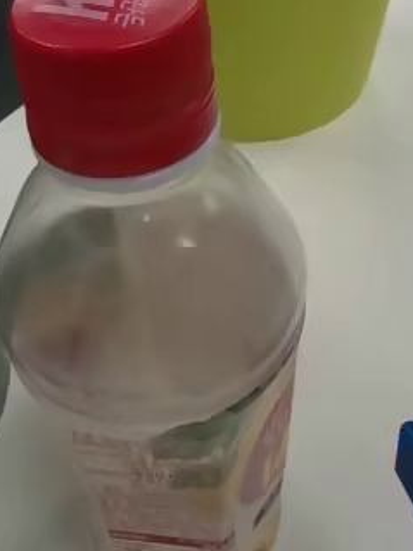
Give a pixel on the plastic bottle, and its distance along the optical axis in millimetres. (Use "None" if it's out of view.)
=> (159, 297), 120 mm
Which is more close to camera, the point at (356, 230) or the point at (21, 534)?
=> The point at (21, 534)
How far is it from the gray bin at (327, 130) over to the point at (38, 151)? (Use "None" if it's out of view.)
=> None
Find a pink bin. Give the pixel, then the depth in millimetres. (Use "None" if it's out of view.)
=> None
